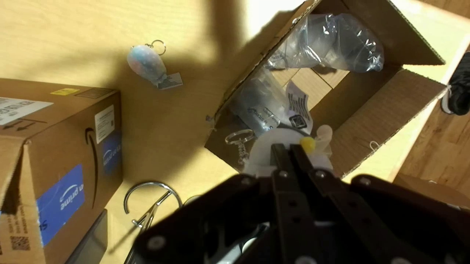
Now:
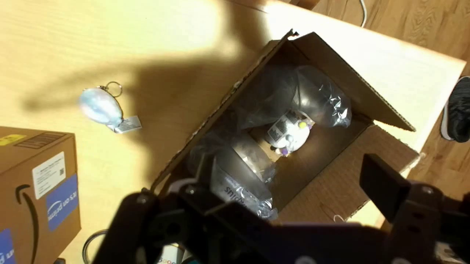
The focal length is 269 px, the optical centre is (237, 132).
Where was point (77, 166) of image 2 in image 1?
[121, 121]
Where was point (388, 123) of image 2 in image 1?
[418, 63]
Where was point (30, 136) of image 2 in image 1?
[83, 90]
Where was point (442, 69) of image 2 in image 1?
[457, 28]
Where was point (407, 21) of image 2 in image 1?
out of view
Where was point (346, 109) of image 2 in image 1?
[379, 54]
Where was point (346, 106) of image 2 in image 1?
[380, 52]
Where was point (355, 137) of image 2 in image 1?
[385, 81]
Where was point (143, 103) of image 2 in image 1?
[184, 60]
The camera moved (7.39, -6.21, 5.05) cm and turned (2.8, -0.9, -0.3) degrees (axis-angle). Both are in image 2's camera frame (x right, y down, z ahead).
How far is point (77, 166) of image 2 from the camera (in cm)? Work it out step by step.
Match in image 1: (121, 121)
Lens distortion: small
Corrected for the turn = (121, 121) rotated by (-2.8, 0.9, 0.3) degrees = (126, 134)
Disparity in x = 126 − 77 = 49 px
Pixels from centre = 126 − 237 = -111 px
Depth = (focal length × move right − pixels from centre × move ahead) ÷ disparity = (269 × 7.39 − (-111) × 5.05) ÷ 49 = (1987.91 − (-560.55)) ÷ 49 = 2548.46 ÷ 49 = 52.0 cm
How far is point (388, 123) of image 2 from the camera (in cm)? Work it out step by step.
Match in image 1: (418, 63)
Lens distortion: small
Corrected for the turn = (418, 63) rotated by (-2.8, 0.9, 0.3) degrees = (422, 77)
Disparity in y = 77 − 123 = -46 px
Pixels from centre = 77 − 132 = -55 px
Depth = (focal length × move down − pixels from centre × move ahead) ÷ disparity = (269 × (-6.21) − (-55) × 5.05) ÷ (-46) = (-1670.49 − (-277.75)) ÷ (-46) = -1392.74 ÷ (-46) = 30.3 cm
